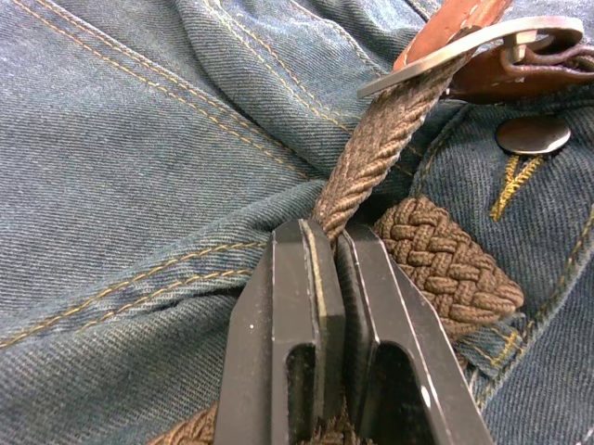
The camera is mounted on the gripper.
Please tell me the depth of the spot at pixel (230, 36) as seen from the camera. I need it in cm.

12.3

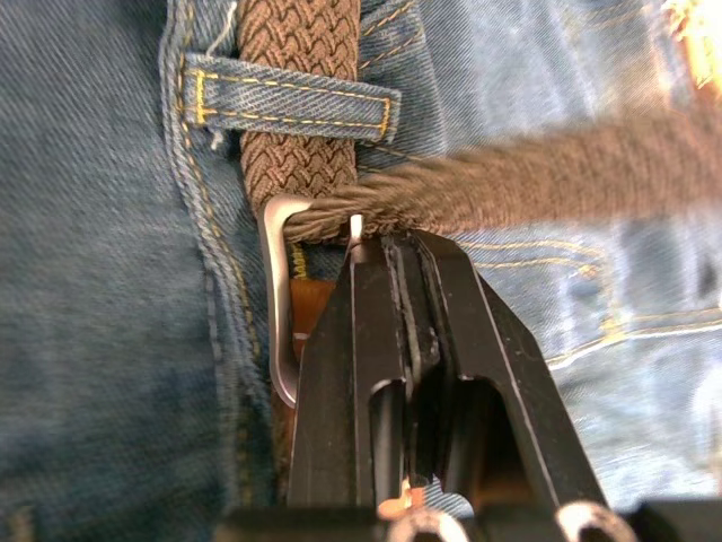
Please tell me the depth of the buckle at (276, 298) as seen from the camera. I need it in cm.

9.0

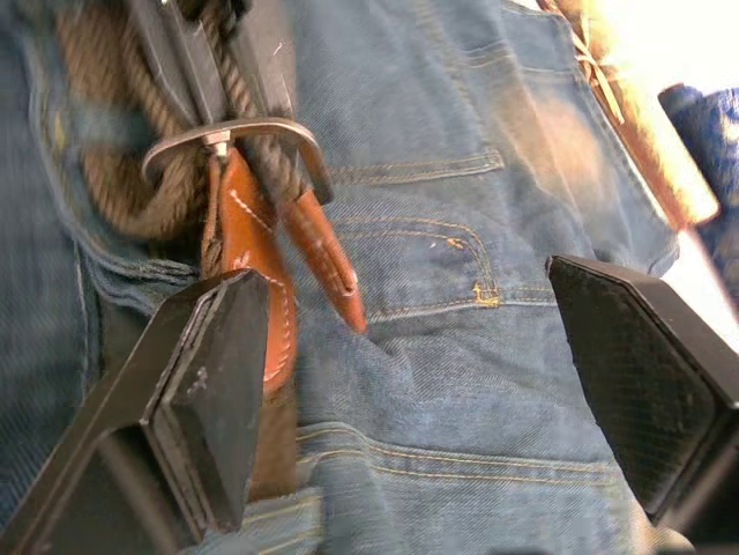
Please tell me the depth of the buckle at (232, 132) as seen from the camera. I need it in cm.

10.7

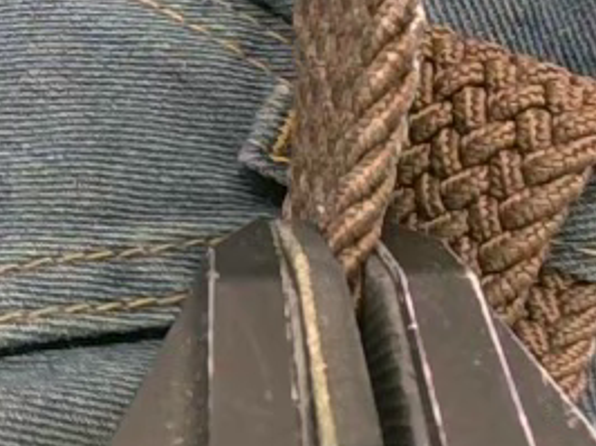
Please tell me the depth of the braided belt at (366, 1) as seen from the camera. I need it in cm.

7.8

